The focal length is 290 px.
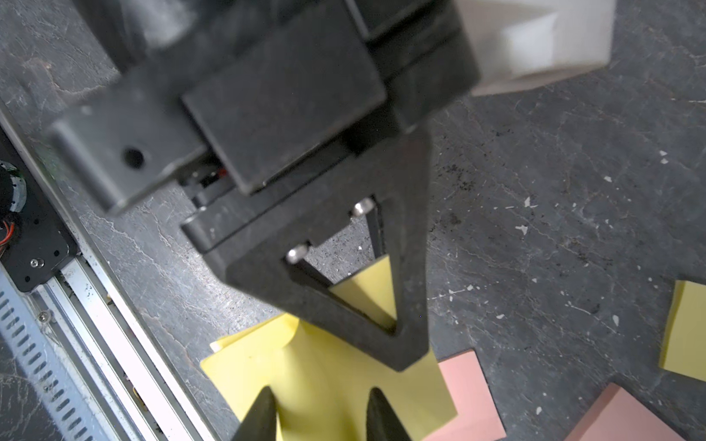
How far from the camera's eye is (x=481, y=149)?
30.2 cm

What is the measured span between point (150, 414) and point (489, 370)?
0.339 m

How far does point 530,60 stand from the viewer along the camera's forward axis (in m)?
0.090

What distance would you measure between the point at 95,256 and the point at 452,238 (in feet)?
1.218

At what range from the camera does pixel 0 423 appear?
254 millimetres

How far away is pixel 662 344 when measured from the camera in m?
0.290

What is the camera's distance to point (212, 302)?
10.97 inches

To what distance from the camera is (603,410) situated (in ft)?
0.900

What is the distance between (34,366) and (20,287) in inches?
3.08

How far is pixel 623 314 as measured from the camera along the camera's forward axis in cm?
29.1

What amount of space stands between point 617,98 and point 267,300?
1.256 feet

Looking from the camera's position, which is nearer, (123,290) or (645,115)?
(123,290)

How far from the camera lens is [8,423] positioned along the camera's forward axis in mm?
254

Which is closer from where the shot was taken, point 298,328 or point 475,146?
point 298,328

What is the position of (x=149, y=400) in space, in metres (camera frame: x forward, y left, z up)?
(0.264, 0.206, -0.170)

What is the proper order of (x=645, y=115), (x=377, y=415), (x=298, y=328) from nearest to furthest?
1. (x=377, y=415)
2. (x=298, y=328)
3. (x=645, y=115)

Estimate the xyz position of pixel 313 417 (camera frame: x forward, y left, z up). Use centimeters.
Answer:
(9.0, 1.3, -5.9)

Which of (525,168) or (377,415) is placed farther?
(525,168)

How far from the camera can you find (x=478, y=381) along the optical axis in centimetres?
27.7

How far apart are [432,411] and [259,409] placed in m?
0.078

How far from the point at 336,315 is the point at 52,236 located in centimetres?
35.7

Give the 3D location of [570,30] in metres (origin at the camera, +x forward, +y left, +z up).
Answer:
(0.091, -0.060, 0.049)

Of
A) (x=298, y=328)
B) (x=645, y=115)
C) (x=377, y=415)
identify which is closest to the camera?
(x=377, y=415)
